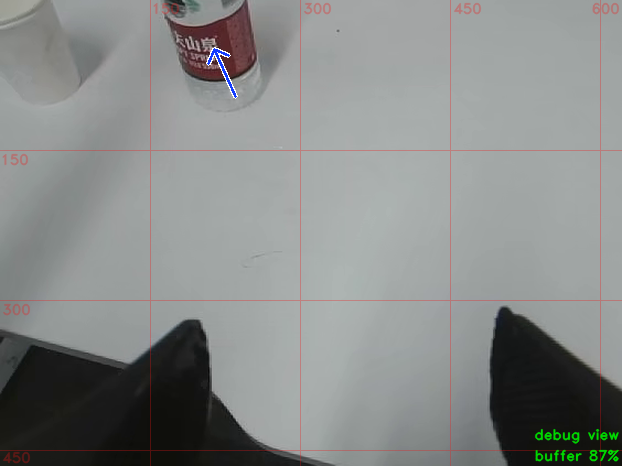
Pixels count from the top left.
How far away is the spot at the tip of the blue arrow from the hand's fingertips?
35.6 cm
